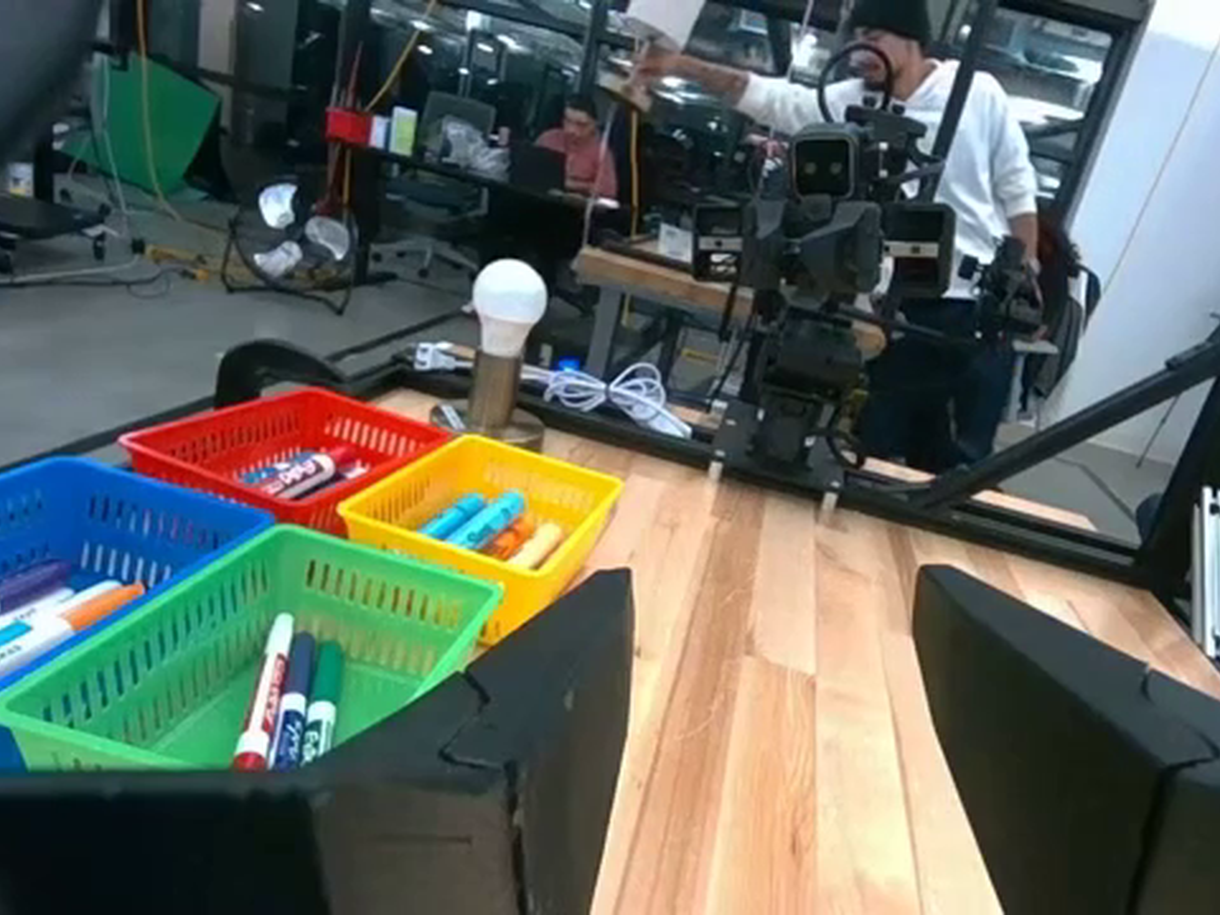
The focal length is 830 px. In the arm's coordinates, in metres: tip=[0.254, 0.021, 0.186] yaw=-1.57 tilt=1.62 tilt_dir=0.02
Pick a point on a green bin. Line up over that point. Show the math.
Green bin: pixel (133, 702)
Spot straight below the gripper: below the image
Gap right in the image ≈ -0.200 m
Gap up in the image ≈ 0.168 m
Image right, in the arm's axes = (cos(yaw), sin(yaw)) = (cos(-1.57), sin(-1.57)) = (0.001, -1.000)
Image up, in the arm's axes = (-sin(yaw), cos(yaw)) = (1.000, 0.001)
Move = gap right × image right + gap up × image up = -0.200 × (0.001, -1.000) + 0.168 × (1.000, 0.001) = (0.168, 0.200) m
Goal = tip + move = (0.254, 0.021) + (0.168, 0.200) = (0.422, 0.221) m
Distance to move = √(0.168² + 0.200²) = 0.261 m
Lined up already (within 0.02 m)? 0.261 ≥ 0.02, so no
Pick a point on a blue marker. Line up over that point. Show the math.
Blue marker: pixel (501, 512)
Spot straight below the gripper: below the image
Gap right in the image ≈ -0.112 m
Gap up in the image ≈ 0.375 m
Image right, in the arm's axes = (cos(yaw), sin(yaw)) = (cos(-1.57), sin(-1.57)) = (0.001, -1.000)
Image up, in the arm's axes = (-sin(yaw), cos(yaw)) = (1.000, 0.001)
Move = gap right × image right + gap up × image up = -0.112 × (0.001, -1.000) + 0.375 × (1.000, 0.001) = (0.375, 0.112) m
Goal = tip + move = (0.254, 0.021) + (0.375, 0.112) = (0.629, 0.133) m
Distance to move = √(0.375² + 0.112²) = 0.391 m
Lined up already (within 0.02 m)? 0.391 ≥ 0.02, so no
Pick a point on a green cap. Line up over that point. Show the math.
Green cap: pixel (331, 659)
Spot straight below the gripper: below the image
Gap right in the image ≈ -0.153 m
Gap up in the image ≈ 0.235 m
Image right, in the arm's axes = (cos(yaw), sin(yaw)) = (cos(-1.57), sin(-1.57)) = (0.001, -1.000)
Image up, in the arm's axes = (-sin(yaw), cos(yaw)) = (1.000, 0.001)
Move = gap right × image right + gap up × image up = -0.153 × (0.001, -1.000) + 0.235 × (1.000, 0.001) = (0.235, 0.153) m
Goal = tip + move = (0.254, 0.021) + (0.235, 0.153) = (0.489, 0.174) m
Distance to move = √(0.235² + 0.153²) = 0.280 m
Lined up already (within 0.02 m)? 0.280 ≥ 0.02, so no
